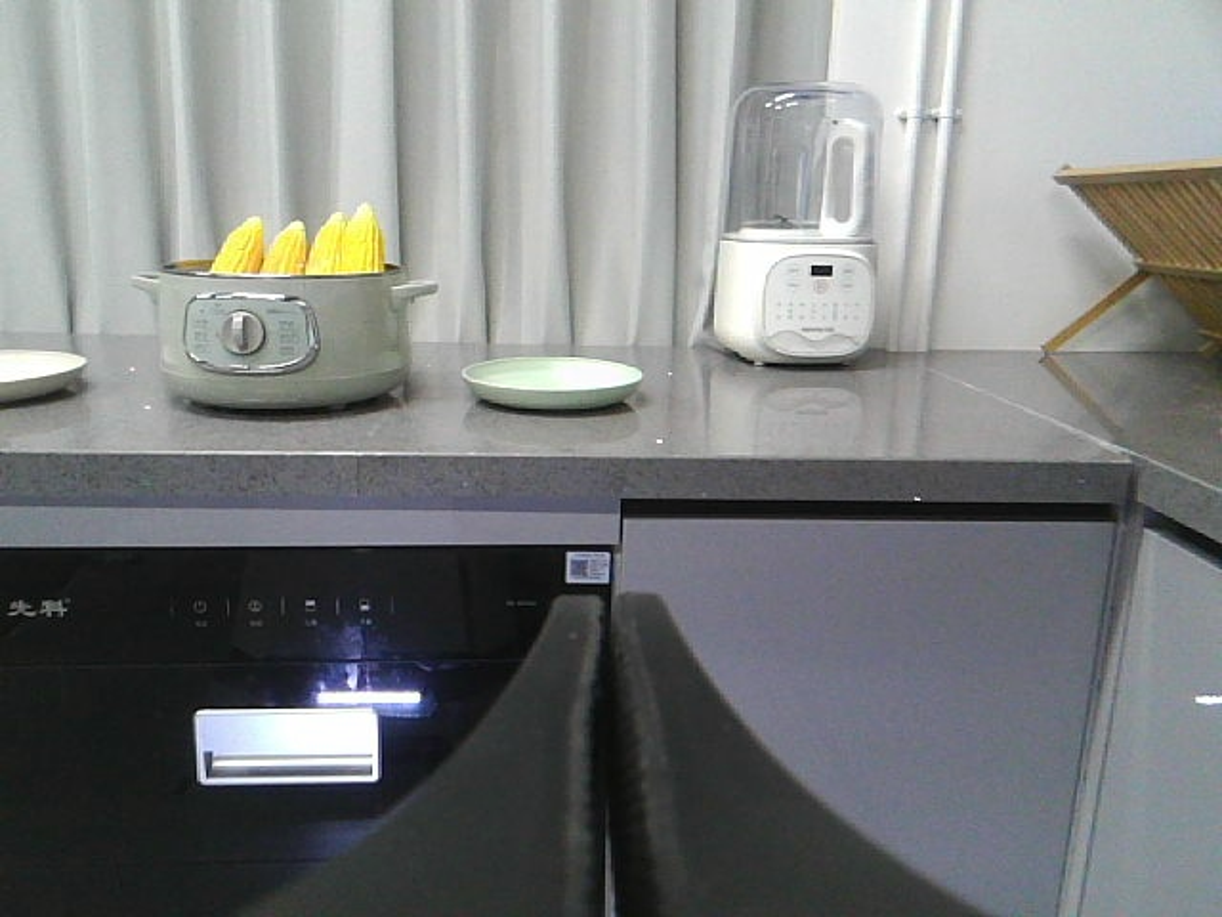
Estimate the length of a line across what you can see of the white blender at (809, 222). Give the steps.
Physical span ~ 20.0 cm
Endpoints: (725, 219), (872, 225)
Apparent span = sqrt((872 - 725)**2 + (225 - 219)**2) = 147 px
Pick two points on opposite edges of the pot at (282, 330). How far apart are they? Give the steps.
Physical span ~ 12.8 cm
Endpoints: (280, 407), (284, 275)
Apparent span = sqrt((284 - 280)**2 + (407 - 275)**2) = 132 px
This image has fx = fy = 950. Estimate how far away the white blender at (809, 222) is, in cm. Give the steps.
Depth = focal length * physical span / apparent span = 950 * 20.0 / 147 = 129.3 cm
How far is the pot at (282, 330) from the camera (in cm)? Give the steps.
Depth = focal length * physical span / apparent span = 950 * 12.8 / 132 = 92.1 cm
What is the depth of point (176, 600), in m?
0.843
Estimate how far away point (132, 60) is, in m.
1.329
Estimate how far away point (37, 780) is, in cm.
87.1
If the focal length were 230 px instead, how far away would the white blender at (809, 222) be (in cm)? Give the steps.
Depth = focal length * physical span / apparent span = 230 * 20.0 / 147 = 31.3 cm
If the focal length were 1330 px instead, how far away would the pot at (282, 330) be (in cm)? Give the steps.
Depth = focal length * physical span / apparent span = 1330 * 12.8 / 132 = 129.0 cm
